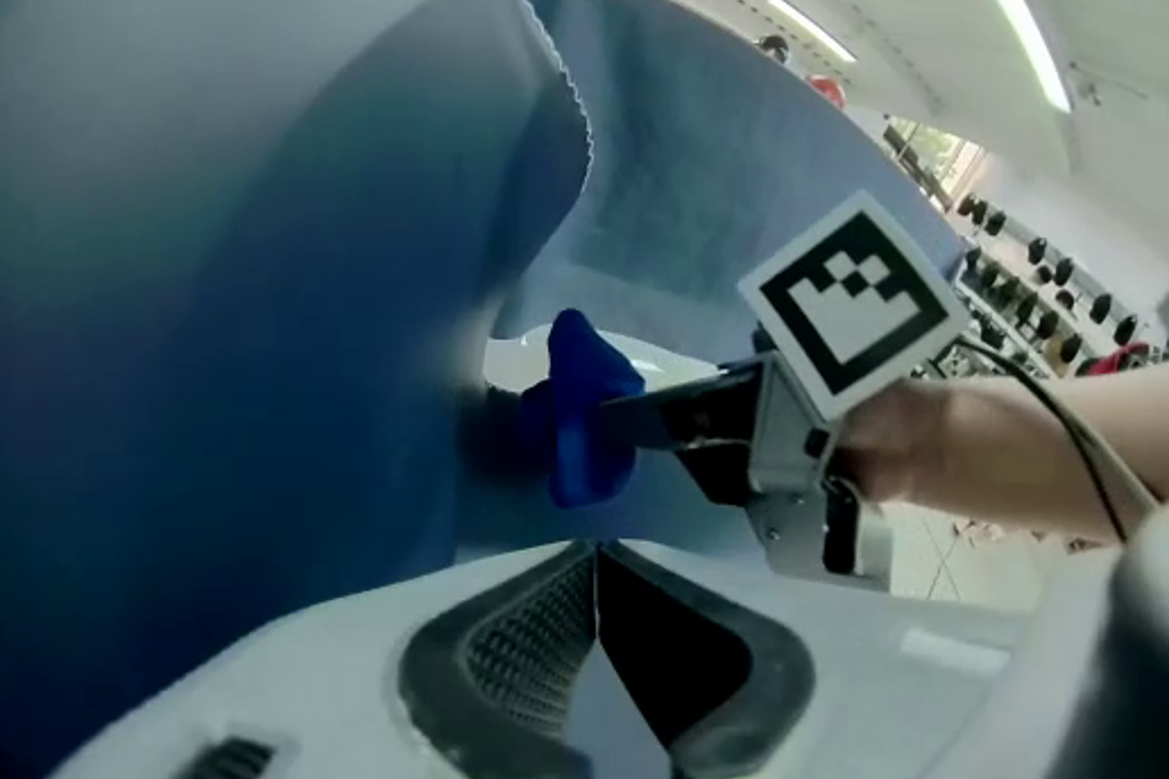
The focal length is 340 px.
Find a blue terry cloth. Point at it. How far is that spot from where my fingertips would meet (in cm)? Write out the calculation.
Where the fingertips would meet: pixel (617, 535), depth ≈ 11.0 cm
Blue terry cloth: pixel (590, 372), depth ≈ 22.3 cm
Forward = object depth - fingertip depth = 22.3 - 11.0 = 11.3 cm
Right of the fingertips ≈ -1.0 cm
Down from the fingertips ≈ -5.7 cm
Total distance = √(forward² + right² + down²) = √(11.3² + (-1.0)² + (-5.7)²) = 12.7 cm
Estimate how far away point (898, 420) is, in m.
0.119
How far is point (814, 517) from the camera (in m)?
0.135
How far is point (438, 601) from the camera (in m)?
0.068
